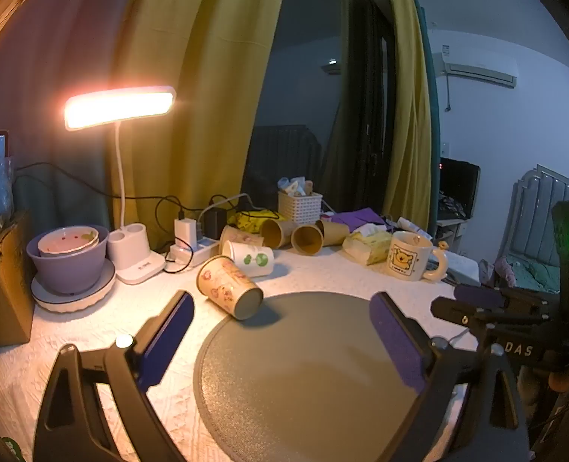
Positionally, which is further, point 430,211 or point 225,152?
point 430,211

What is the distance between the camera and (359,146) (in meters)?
1.176

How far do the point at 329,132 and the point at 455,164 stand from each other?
1.245 m

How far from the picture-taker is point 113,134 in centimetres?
28.2

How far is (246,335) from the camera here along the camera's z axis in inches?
10.79

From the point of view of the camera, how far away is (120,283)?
1.079 feet

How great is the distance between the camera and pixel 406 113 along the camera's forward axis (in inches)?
39.00

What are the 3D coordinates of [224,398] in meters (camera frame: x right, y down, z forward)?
(-0.058, 0.165, 0.177)

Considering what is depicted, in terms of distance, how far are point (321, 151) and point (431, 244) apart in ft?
2.763

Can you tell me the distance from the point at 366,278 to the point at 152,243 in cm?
45.8

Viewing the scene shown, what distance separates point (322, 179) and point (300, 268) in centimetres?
81.6

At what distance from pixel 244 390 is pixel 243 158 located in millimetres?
489

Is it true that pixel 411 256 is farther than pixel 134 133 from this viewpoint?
Yes

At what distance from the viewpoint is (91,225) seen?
319 millimetres

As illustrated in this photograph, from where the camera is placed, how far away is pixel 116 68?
9.21 inches

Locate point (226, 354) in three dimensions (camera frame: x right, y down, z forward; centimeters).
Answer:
(-6.8, 14.5, 23.7)

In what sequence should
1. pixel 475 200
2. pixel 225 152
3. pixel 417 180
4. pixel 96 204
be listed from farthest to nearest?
pixel 475 200 → pixel 417 180 → pixel 225 152 → pixel 96 204

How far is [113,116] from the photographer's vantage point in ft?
0.670

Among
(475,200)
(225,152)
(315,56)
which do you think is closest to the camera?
(225,152)

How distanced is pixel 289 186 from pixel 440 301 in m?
0.517

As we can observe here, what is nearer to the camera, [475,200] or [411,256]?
[411,256]

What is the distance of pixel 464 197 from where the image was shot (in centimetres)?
145.1

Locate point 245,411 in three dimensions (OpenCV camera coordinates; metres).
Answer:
(-0.036, 0.171, 0.168)
